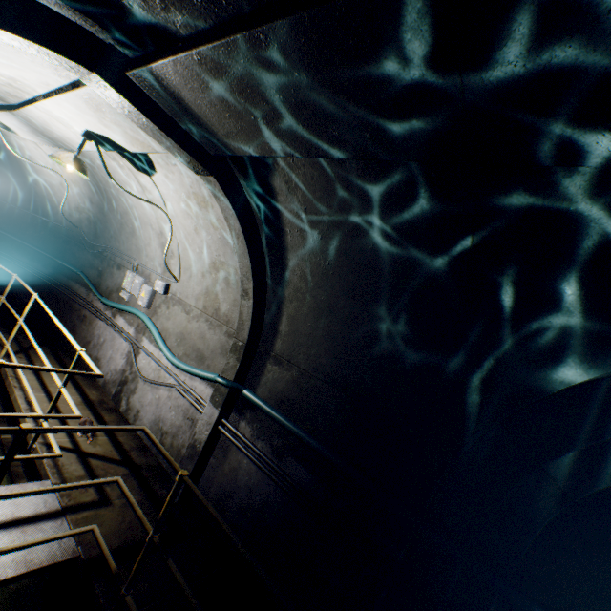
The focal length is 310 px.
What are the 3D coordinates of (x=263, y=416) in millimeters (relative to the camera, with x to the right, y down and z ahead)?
(-533, 1395, 3832)

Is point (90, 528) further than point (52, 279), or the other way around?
point (52, 279)

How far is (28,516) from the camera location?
2.88m

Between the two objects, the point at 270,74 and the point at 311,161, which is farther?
the point at 311,161

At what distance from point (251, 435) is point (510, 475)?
272 cm

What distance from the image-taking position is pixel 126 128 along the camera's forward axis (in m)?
3.11

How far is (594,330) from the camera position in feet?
6.01

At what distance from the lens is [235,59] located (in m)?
1.54

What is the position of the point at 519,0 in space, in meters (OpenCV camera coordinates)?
(0.59, -0.85, 0.85)

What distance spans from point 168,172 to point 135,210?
7.53 ft

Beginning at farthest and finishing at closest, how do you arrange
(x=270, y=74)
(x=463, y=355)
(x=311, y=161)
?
1. (x=463, y=355)
2. (x=311, y=161)
3. (x=270, y=74)

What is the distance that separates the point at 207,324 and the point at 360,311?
274cm

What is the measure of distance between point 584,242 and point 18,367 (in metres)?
4.43

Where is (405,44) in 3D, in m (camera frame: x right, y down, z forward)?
(0.36, -0.94, 1.10)

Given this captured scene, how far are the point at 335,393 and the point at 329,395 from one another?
0.08 m

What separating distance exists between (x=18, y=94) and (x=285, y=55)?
15.6ft

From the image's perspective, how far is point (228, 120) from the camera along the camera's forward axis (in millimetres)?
2105

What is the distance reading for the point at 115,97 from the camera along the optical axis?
2229mm

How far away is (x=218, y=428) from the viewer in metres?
4.00

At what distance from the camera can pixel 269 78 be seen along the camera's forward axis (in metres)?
1.56

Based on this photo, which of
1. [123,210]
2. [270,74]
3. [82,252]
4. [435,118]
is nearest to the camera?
[435,118]

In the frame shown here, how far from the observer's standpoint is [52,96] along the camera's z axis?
3283 millimetres
